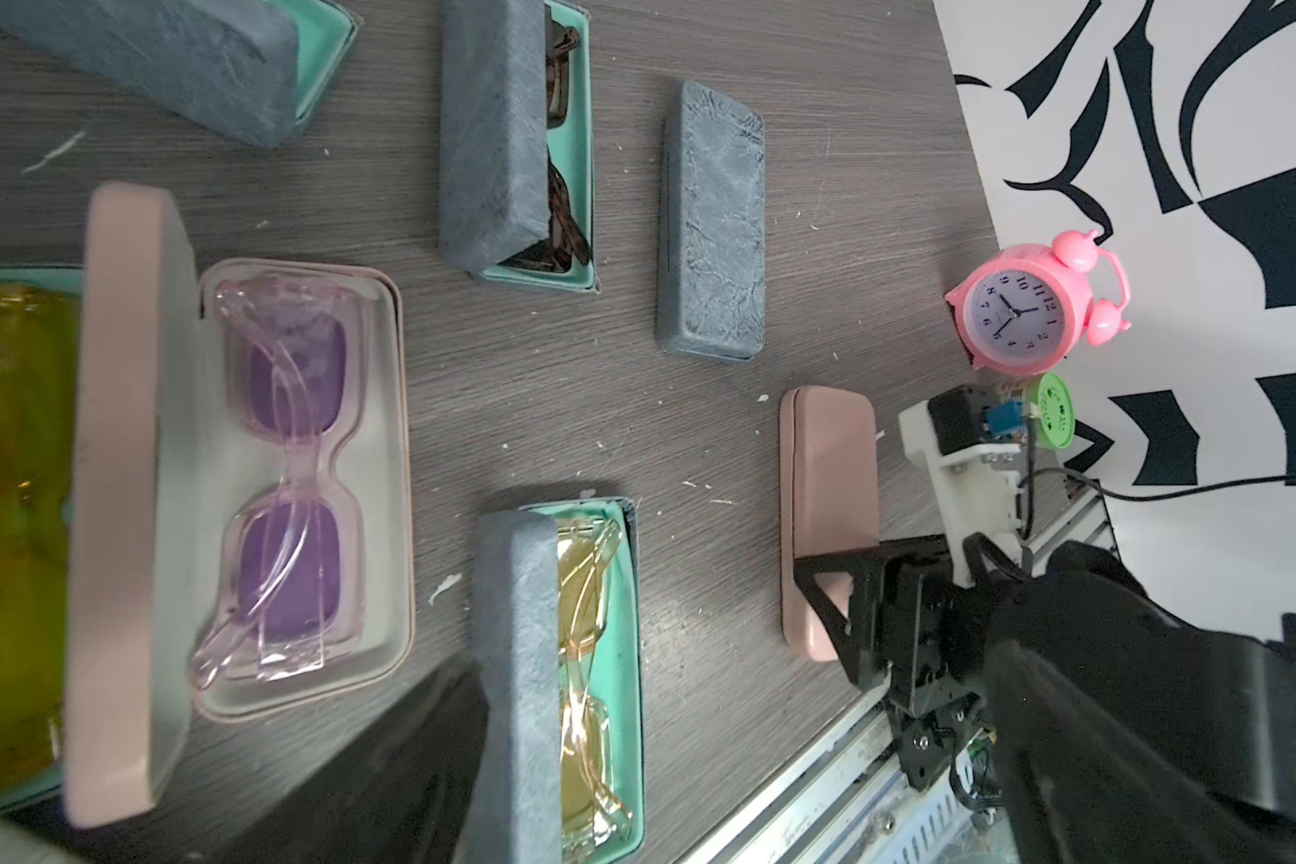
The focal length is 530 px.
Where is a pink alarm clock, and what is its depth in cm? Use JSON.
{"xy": [1025, 310], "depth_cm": 48.1}
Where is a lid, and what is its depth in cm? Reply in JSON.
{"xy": [134, 622], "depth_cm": 13.9}
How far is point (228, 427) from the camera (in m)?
0.216
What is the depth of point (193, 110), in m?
0.209
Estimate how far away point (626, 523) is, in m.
0.298
